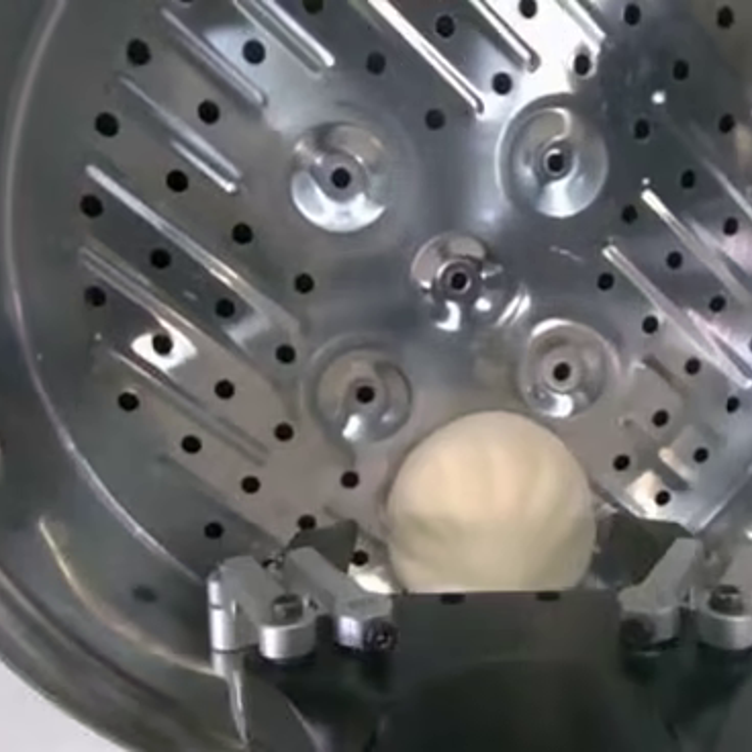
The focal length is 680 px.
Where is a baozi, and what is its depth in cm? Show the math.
Pixel: (491, 511)
Endpoints: (387, 500), (591, 500)
Size in the image = 591 - 387 = 204 px
Actual size ≈ 7.6 cm
Distance from the camera = focal length * actual size / size in the image = 680 * 7.6 / 204 = 25.3 cm
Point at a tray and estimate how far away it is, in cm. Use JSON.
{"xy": [223, 307], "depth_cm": 22.3}
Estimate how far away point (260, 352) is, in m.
0.23
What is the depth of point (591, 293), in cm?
24.3
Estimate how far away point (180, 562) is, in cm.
23.1
